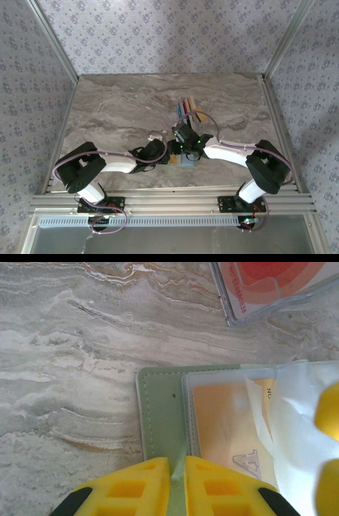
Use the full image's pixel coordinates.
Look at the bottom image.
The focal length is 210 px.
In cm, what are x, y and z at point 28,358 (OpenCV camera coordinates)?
(-5.4, -1.2, 7.7)

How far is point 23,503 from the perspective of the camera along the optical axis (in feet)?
0.235

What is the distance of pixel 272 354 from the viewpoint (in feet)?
0.452

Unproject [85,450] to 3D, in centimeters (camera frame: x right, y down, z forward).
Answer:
(-3.4, 2.4, 8.2)

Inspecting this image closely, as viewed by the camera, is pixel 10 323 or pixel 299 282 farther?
pixel 299 282

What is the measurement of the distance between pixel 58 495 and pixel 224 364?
0.325 ft

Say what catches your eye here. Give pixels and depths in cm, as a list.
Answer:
- white-and-red card [265,284]: 10.6 cm
- tan card [222,420]: 10.5 cm
- pale green card holder [159,415]: 9.6 cm

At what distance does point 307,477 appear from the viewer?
4.87 inches

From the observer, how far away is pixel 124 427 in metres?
0.090

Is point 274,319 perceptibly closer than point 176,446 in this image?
No

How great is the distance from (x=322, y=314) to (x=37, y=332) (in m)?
0.204

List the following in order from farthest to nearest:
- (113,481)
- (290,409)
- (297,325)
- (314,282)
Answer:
(297,325) > (290,409) > (314,282) > (113,481)

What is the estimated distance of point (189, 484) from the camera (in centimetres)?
6.5

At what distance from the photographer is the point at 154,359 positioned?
0.100 metres

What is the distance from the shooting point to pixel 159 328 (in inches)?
4.05

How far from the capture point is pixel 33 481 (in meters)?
0.074

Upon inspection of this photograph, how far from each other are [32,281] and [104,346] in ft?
0.119
